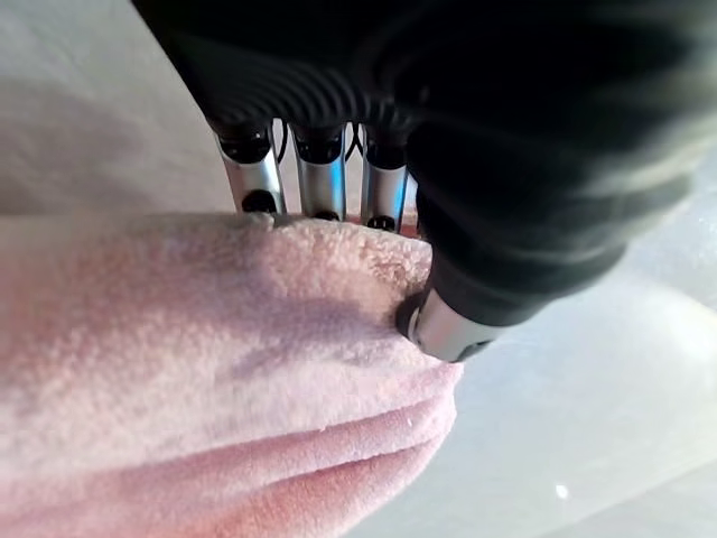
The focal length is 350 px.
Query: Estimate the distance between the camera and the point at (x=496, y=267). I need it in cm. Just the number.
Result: 7.5
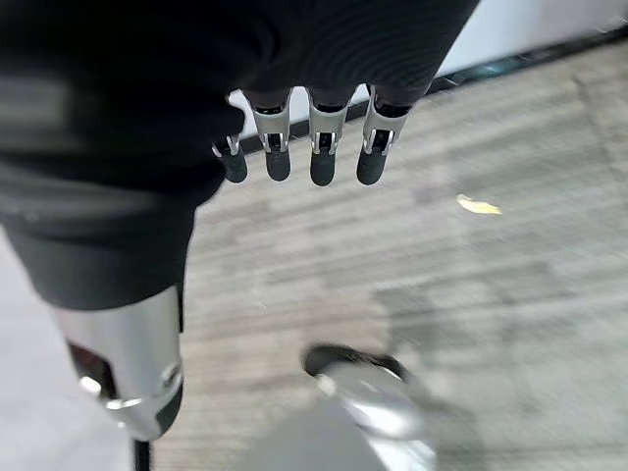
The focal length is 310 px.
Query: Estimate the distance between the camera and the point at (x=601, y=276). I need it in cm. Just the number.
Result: 51.8
